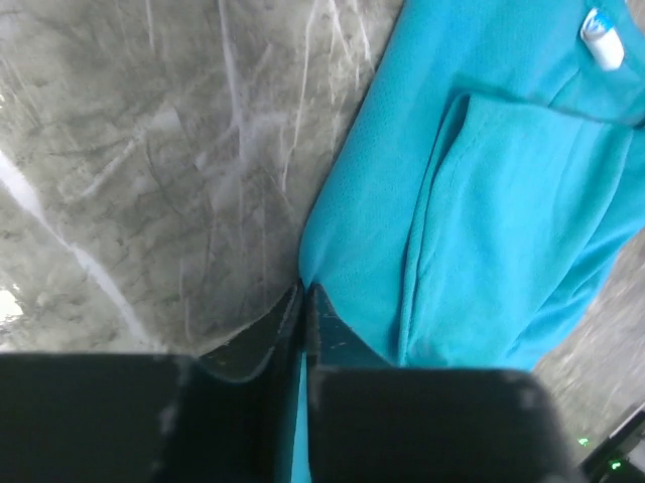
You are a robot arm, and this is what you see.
Of the point at 192,283 and the point at 496,125, the lower depth value goes to the point at 192,283.
The camera is separated from the point at 294,234 by 14 centimetres.
The distance between the camera and the point at 537,20 comes out to 16 centimetres.
Between the point at 343,295 and the point at 166,210, the one that lies farther from the camera is the point at 343,295.
